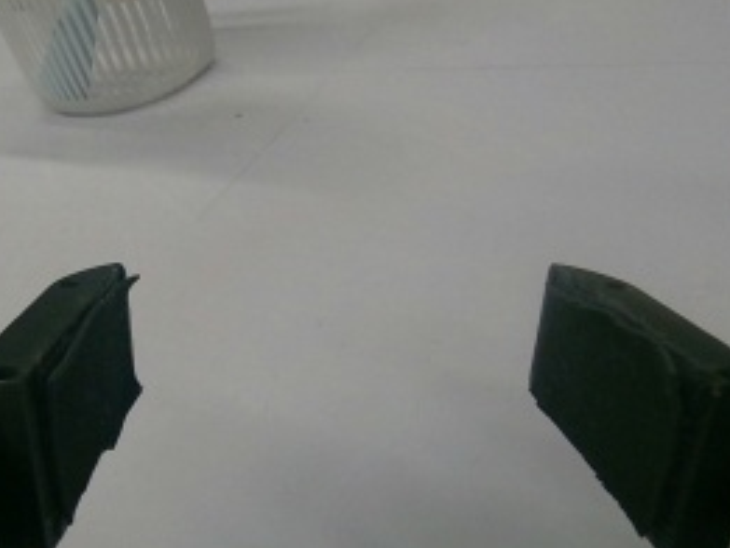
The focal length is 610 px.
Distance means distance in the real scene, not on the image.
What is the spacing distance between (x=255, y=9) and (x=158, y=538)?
398 millimetres

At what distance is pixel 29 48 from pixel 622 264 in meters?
0.324

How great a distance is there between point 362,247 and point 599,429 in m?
0.134

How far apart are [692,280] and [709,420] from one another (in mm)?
122

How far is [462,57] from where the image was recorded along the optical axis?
0.314 metres

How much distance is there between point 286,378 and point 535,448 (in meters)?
0.069

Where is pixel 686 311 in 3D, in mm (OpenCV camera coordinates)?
(84, 10, 172)

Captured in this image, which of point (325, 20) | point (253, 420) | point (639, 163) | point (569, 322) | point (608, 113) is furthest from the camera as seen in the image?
point (325, 20)

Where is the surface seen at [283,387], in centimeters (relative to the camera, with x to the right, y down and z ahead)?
(-2.4, 3.3, 17.3)

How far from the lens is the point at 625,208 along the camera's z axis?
209 millimetres

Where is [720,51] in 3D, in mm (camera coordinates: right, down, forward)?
(145, -92, 273)

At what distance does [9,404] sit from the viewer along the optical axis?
62mm

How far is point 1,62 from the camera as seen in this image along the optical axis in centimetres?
47.1

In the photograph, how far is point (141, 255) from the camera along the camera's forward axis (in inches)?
9.14

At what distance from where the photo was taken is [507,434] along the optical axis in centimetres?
15.2

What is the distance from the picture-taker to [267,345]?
0.609 ft

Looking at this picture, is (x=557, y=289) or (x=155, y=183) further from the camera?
(x=155, y=183)

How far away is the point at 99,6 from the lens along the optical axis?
0.303m

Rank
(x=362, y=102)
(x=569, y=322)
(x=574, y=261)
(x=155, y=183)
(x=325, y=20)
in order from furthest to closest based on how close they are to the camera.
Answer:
(x=325, y=20) → (x=362, y=102) → (x=155, y=183) → (x=574, y=261) → (x=569, y=322)

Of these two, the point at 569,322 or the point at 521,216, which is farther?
the point at 521,216

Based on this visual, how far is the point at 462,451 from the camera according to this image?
5.91 inches

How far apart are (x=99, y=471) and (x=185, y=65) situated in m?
0.261

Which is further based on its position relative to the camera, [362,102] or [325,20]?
[325,20]
